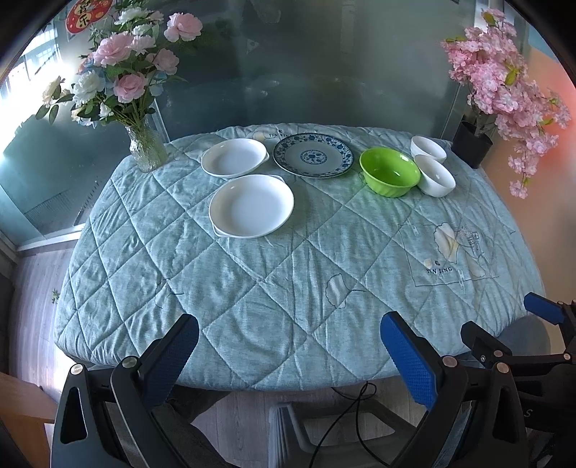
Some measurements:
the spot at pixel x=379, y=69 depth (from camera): 46.5 cm
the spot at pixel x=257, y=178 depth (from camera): 43.4 cm
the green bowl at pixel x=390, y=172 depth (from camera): 45.0 cm
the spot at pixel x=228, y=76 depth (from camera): 49.4 cm
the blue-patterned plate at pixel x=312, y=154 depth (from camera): 48.8 cm
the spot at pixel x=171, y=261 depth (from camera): 36.0 cm
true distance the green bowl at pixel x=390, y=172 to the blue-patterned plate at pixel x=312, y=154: 18.8 cm
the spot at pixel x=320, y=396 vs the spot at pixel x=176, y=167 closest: The spot at pixel x=176, y=167
